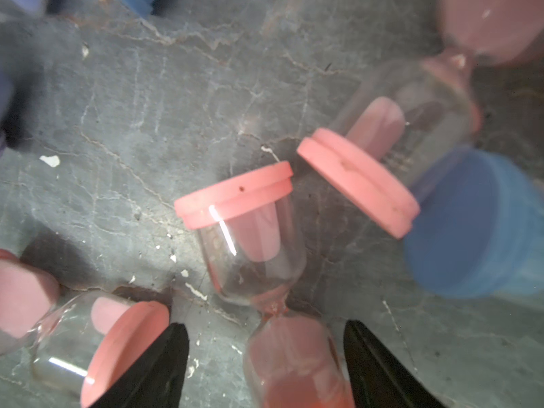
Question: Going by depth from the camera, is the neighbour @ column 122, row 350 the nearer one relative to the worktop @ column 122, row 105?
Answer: Yes

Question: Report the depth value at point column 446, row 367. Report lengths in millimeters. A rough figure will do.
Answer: Around 106 millimeters

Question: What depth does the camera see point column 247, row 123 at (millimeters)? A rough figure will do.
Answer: Around 101 millimeters

